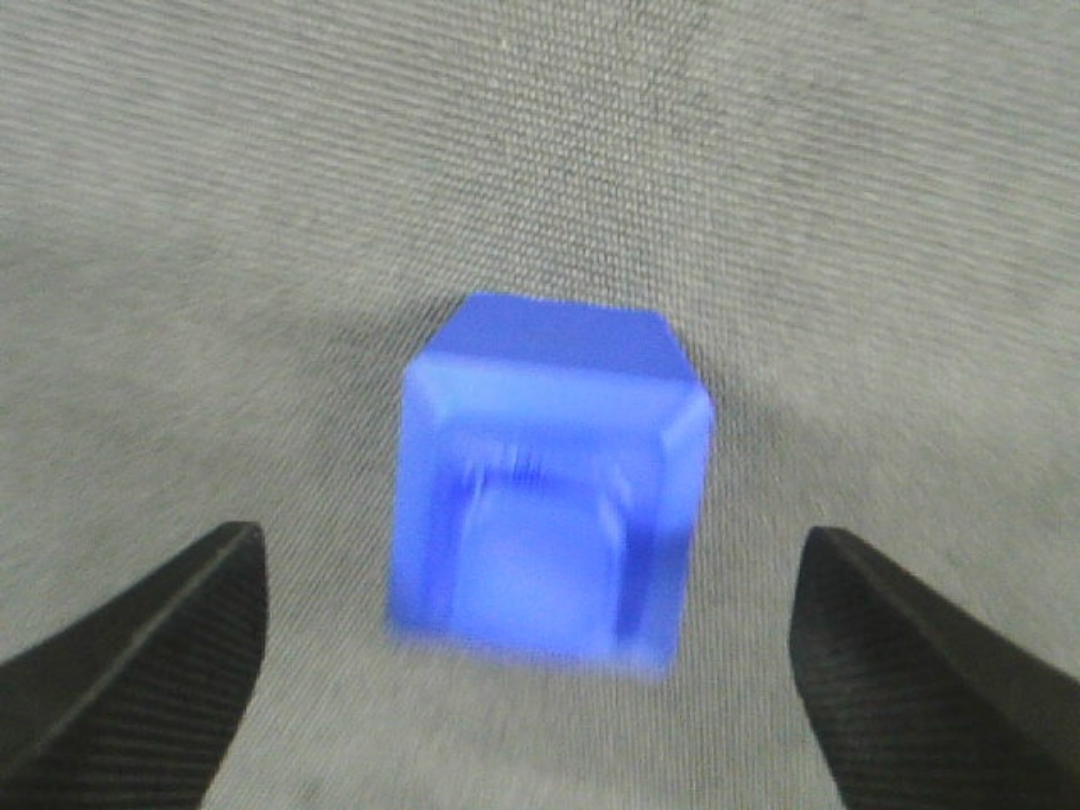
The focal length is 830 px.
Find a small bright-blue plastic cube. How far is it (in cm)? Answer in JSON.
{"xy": [557, 421], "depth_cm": 12.2}
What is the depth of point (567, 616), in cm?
12.6
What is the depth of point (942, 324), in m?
0.188
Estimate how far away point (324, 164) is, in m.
0.190
